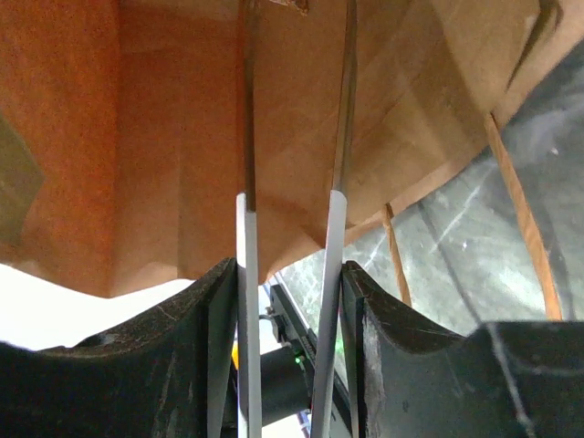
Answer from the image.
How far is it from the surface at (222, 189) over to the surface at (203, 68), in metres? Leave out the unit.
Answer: 0.112
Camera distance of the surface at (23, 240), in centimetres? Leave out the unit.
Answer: 20.0
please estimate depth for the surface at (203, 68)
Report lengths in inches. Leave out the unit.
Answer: 12.7
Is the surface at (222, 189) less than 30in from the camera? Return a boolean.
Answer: true
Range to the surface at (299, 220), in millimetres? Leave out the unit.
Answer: 245
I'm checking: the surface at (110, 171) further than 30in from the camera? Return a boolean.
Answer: false
